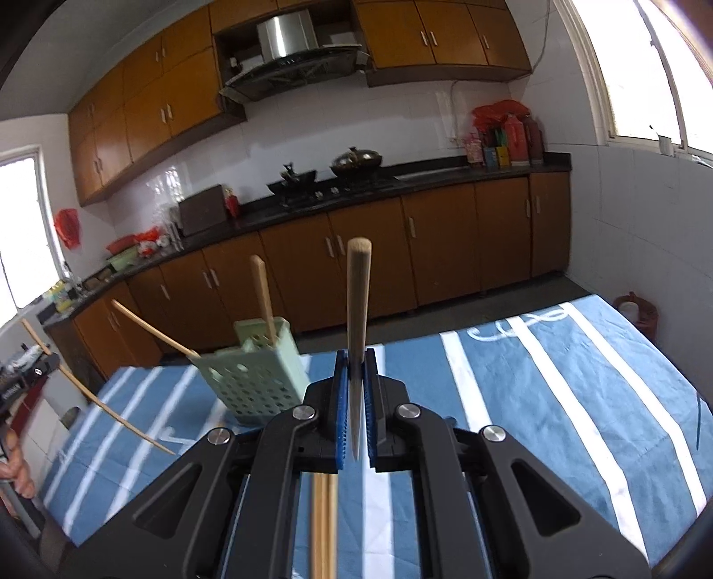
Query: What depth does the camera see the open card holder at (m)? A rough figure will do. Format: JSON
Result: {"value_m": null}
Query: distance from camera to point (267, 120) (m)? A rough figure will do. Format: JSON
Result: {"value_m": 1.6}
